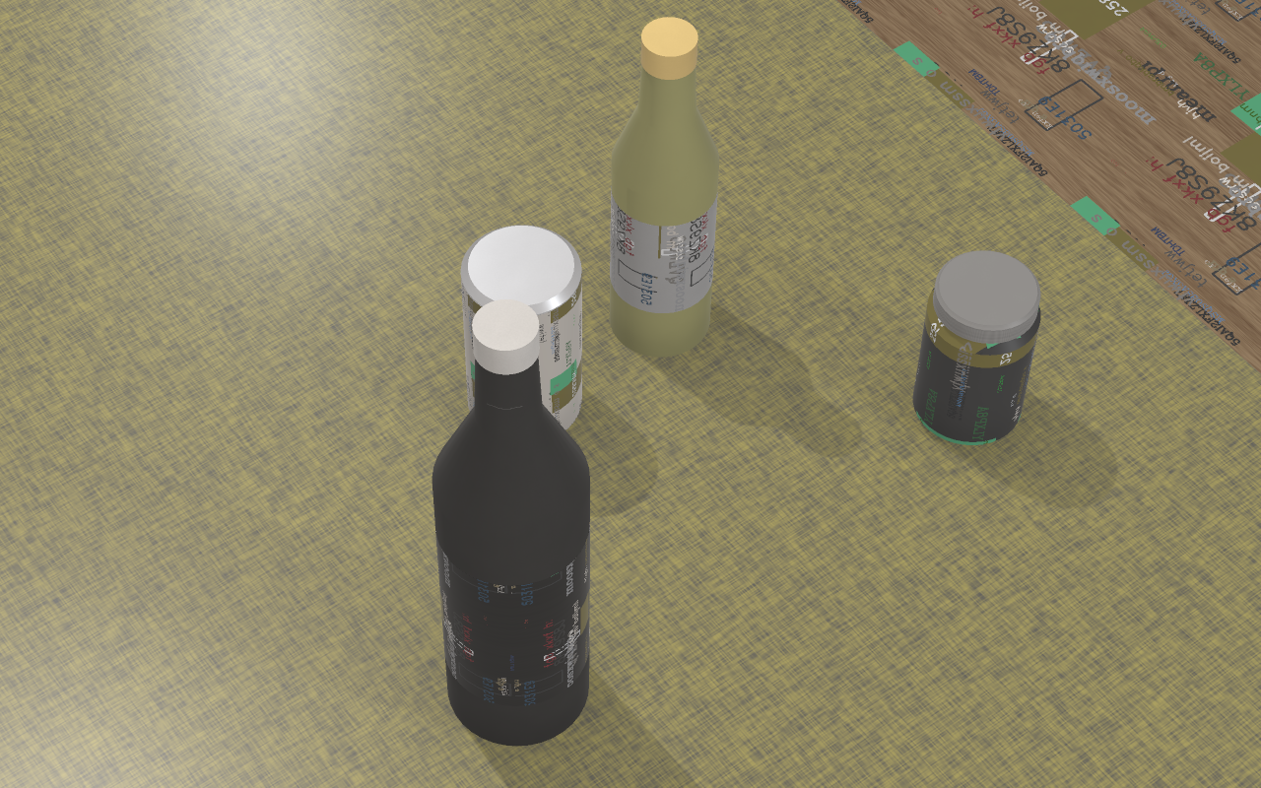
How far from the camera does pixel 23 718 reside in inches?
55.58

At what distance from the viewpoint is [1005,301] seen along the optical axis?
146.0cm

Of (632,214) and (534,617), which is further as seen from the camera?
(632,214)

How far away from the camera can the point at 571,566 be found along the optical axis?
51.16 inches

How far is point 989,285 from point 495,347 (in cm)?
38.4

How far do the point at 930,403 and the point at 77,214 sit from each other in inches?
21.07

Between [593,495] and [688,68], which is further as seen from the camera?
[593,495]

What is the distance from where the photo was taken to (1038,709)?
1.424 m

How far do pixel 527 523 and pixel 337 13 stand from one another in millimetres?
598

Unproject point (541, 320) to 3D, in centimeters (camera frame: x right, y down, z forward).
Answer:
(-4.8, -4.0, 144.0)

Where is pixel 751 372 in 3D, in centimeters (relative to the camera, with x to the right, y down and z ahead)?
(7.1, -1.2, 156.4)

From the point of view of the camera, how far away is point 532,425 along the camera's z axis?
1233mm

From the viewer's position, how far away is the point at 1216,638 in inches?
57.22

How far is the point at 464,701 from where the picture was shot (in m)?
1.392

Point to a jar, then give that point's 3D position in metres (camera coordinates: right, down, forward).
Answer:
[977, 348], at (0.190, -0.025, 1.462)

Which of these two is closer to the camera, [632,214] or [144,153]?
[632,214]

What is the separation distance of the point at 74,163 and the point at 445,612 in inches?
18.79

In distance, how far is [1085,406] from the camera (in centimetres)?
155.2
